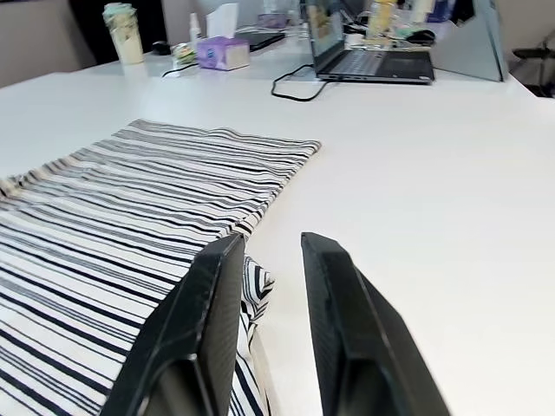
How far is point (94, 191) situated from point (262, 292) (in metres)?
0.247

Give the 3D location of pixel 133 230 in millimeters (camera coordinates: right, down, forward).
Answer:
(-134, 7, 248)

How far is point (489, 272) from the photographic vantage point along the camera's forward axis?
199mm

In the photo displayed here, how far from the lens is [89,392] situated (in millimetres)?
146

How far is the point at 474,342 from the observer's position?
0.160 metres

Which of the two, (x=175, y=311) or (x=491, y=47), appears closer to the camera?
(x=175, y=311)

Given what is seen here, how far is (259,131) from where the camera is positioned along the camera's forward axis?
0.414m

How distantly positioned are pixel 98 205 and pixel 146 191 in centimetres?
5.0

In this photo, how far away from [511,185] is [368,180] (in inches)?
5.78

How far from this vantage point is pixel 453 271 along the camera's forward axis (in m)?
0.201

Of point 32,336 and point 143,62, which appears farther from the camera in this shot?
point 143,62

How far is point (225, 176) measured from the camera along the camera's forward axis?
0.317 m

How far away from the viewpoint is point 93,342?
16.8 centimetres

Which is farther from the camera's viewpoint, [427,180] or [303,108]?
[303,108]

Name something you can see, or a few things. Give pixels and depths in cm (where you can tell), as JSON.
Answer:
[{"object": "dark cable", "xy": [301, 99]}, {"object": "tissue box", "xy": [223, 47], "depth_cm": 69.1}, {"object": "laptop", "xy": [365, 53], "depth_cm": 78.2}]

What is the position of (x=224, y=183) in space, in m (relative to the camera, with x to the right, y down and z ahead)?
(-0.061, -0.046, 0.305)

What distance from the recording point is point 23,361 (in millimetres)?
159

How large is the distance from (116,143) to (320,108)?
0.341m
